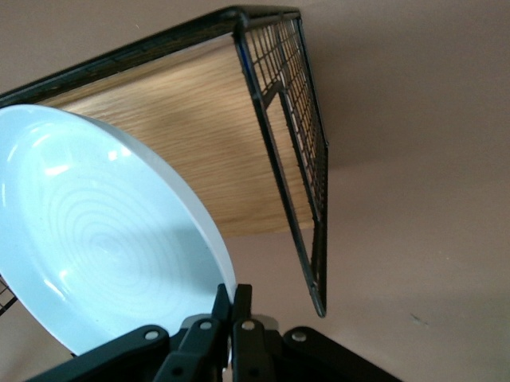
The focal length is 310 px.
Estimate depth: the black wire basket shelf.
157 millimetres

